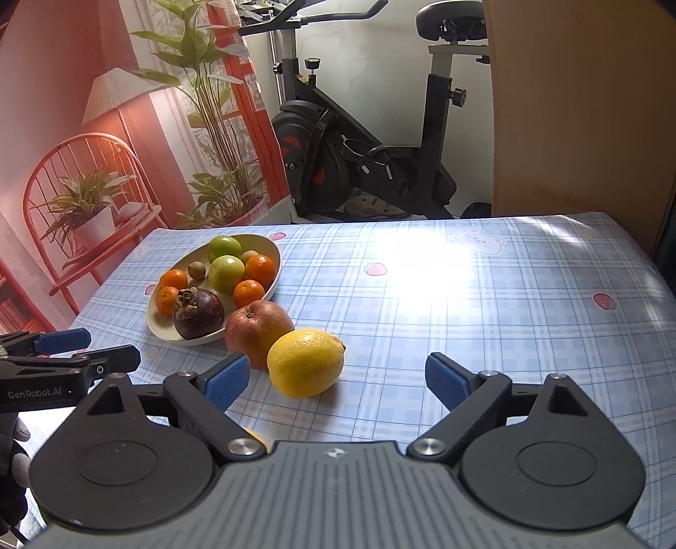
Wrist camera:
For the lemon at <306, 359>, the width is 2.3 in.
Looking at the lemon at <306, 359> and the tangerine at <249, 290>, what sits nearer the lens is the lemon.
